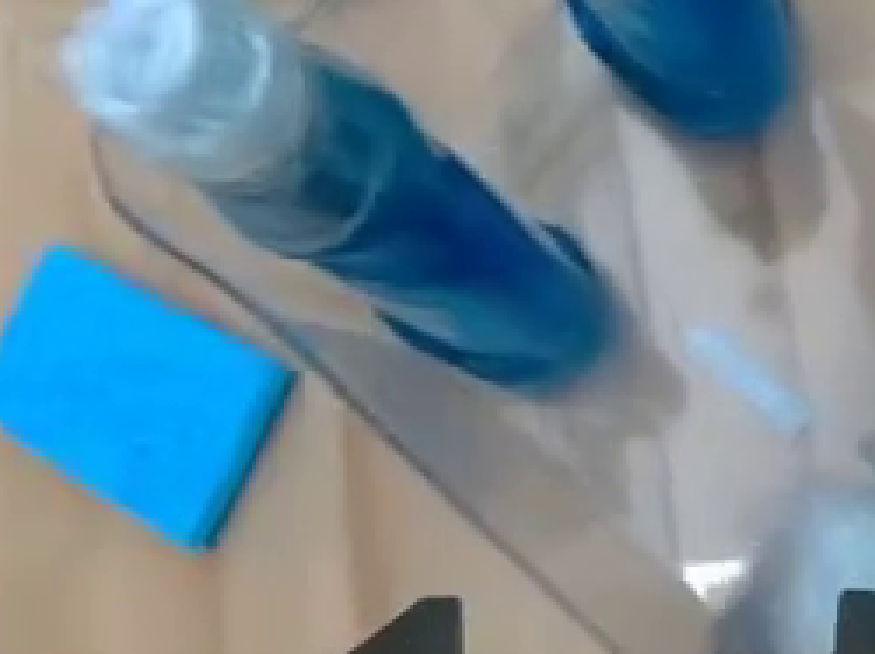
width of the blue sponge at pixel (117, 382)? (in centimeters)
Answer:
Approximately 6.3 centimeters.
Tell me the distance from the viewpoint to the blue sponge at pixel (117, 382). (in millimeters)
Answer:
Approximately 364 millimeters.
